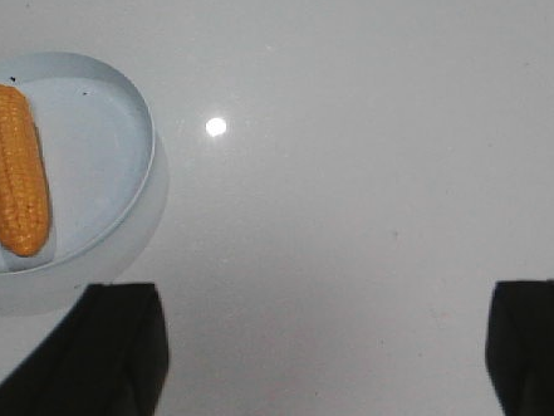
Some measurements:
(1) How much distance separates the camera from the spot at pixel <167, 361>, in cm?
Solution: 11.2 cm.
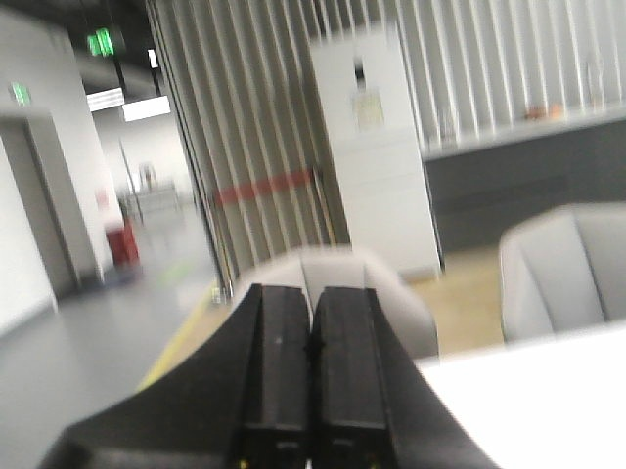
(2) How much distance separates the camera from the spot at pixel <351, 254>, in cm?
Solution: 120.3 cm.
